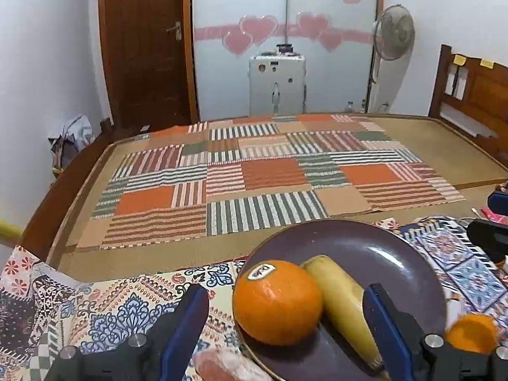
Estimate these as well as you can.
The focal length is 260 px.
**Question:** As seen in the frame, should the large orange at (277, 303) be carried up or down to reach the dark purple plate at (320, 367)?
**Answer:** down

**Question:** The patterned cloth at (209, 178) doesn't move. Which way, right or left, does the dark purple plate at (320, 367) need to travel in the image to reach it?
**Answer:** left

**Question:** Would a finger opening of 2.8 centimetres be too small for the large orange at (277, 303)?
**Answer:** yes

